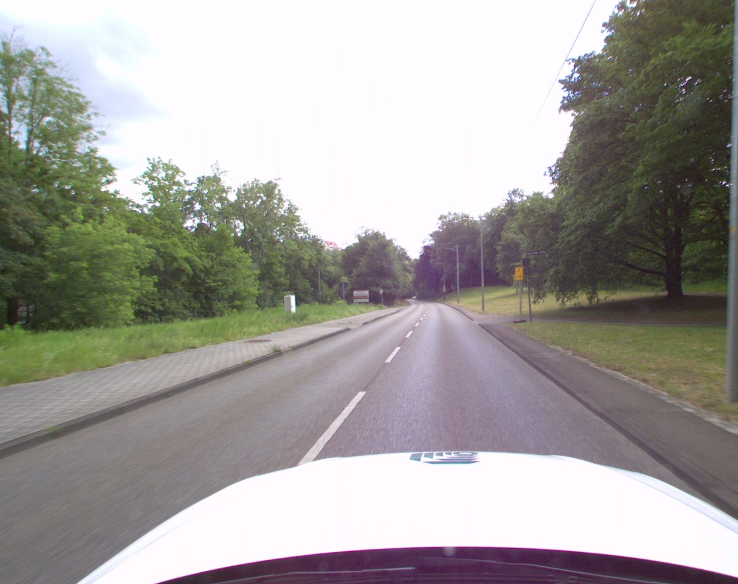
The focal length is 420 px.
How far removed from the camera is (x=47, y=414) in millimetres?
6423

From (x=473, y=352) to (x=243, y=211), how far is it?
5103 cm

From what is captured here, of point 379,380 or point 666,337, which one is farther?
point 666,337

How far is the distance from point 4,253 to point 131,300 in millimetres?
5647

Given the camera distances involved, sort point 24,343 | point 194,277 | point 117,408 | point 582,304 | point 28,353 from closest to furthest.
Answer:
point 117,408 → point 28,353 → point 24,343 → point 582,304 → point 194,277

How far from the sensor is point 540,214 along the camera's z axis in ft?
72.4

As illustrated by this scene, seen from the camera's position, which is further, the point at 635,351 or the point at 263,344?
the point at 263,344

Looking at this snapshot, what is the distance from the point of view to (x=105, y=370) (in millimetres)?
10243

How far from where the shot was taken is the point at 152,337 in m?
15.5

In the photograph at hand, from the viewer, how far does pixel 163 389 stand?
7929 millimetres

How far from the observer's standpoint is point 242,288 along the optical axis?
156 ft

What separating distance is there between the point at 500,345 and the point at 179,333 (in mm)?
10601

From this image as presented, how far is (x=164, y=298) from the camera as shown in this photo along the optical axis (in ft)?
124

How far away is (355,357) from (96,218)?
2333cm

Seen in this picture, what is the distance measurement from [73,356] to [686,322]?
18799 mm

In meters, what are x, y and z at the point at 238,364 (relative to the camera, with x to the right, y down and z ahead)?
(-2.91, 1.67, 10.40)

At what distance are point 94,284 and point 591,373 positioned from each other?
27.1m

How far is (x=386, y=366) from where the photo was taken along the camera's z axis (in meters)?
9.33

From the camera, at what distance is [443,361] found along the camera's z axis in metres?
9.79

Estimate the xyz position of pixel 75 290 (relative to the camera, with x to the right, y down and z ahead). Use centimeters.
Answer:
(-1518, -7, 2519)

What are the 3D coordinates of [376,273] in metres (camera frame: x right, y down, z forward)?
(1.97, -3.13, 73.70)

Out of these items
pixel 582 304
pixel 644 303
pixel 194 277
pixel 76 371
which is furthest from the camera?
pixel 194 277

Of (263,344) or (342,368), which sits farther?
(263,344)
